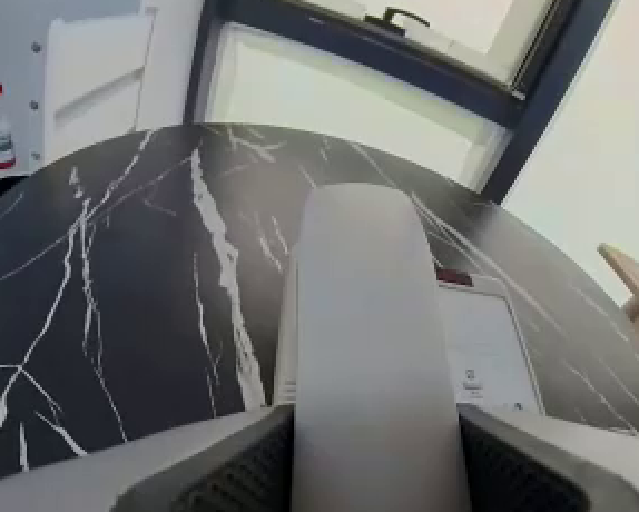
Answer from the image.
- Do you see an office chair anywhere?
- no
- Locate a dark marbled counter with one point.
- 72,321
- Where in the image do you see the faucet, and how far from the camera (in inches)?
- can't see any faucet
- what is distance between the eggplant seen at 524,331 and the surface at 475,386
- no eggplant visible
